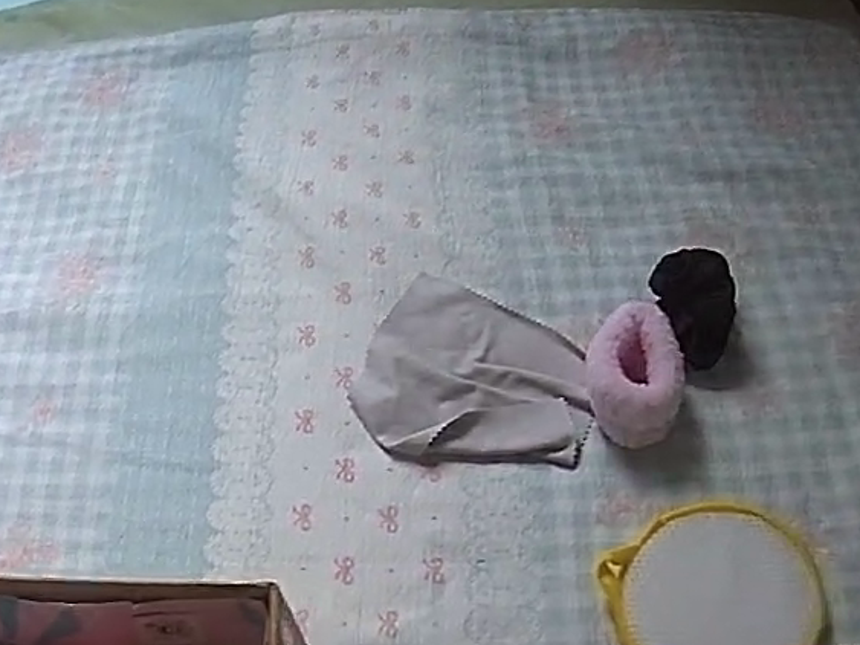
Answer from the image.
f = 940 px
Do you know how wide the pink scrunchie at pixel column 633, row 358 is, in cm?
5.4
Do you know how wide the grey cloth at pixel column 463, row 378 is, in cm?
13.9
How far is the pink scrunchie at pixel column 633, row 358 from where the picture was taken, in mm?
505
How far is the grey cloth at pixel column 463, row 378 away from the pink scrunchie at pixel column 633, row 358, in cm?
10.2
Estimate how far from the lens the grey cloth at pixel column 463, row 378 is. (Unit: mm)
552
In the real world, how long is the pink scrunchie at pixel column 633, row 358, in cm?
8.0
